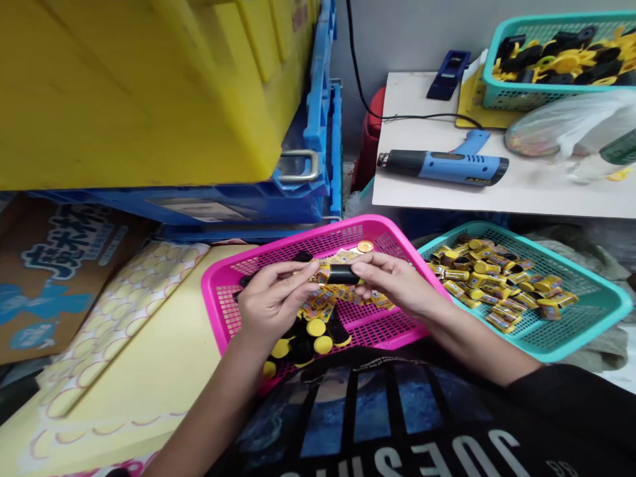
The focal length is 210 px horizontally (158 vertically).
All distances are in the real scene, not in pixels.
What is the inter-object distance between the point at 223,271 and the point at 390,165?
0.434 meters

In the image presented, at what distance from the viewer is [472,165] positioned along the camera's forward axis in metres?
0.382

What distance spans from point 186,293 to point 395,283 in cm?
43.4

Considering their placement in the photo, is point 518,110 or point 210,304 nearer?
point 210,304

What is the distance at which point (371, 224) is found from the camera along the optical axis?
14.90 inches

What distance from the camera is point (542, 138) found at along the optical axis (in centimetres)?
38.9

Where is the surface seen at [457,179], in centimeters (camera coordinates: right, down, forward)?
(28.4, -15.9, 40.6)

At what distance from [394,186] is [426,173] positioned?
0.230 ft

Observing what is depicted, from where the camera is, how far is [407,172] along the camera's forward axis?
0.444 metres

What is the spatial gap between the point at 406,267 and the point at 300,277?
12.1cm

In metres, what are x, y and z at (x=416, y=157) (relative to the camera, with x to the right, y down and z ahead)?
(0.200, -0.216, 0.411)

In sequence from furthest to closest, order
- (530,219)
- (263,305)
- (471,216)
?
(530,219), (471,216), (263,305)

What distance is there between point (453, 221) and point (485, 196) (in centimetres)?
16.9

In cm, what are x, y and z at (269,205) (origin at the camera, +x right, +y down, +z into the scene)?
(-7.8, -7.2, 35.8)

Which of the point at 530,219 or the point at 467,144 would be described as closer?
the point at 467,144

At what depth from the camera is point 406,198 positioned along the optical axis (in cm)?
44.3

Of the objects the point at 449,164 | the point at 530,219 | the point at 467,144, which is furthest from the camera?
the point at 530,219

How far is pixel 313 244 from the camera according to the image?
40.8 centimetres

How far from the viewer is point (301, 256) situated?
1.352 feet

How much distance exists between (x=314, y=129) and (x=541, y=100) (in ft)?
1.775

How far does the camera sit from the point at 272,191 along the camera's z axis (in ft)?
0.884

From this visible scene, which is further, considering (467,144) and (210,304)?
(467,144)

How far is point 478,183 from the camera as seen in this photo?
1.315ft
